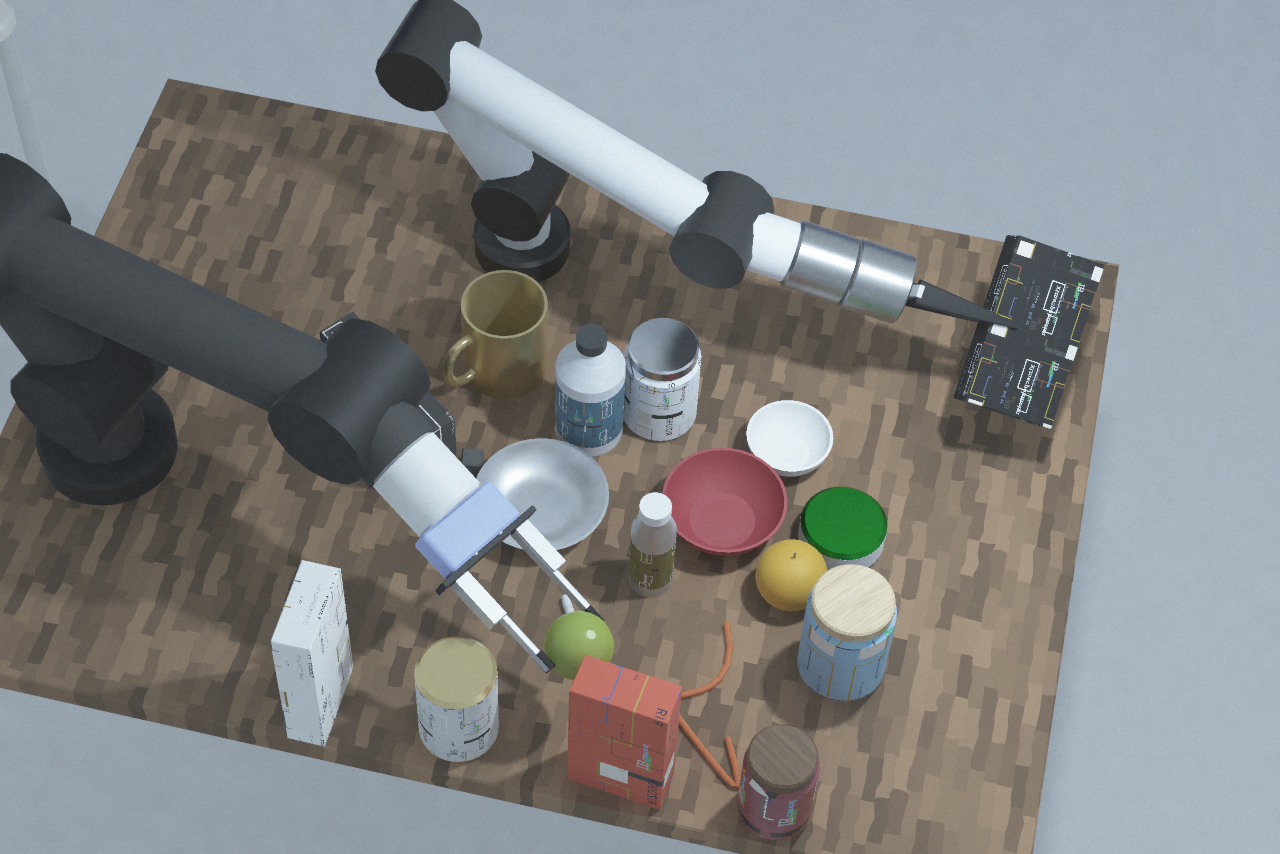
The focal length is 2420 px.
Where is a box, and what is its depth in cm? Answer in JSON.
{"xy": [1041, 337], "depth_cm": 236.4}
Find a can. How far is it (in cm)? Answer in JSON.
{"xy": [844, 526], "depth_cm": 235.2}
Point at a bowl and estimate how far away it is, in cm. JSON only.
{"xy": [725, 501], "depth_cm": 240.1}
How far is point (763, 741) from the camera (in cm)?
213.4
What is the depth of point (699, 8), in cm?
411.8
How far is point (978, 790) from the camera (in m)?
2.231
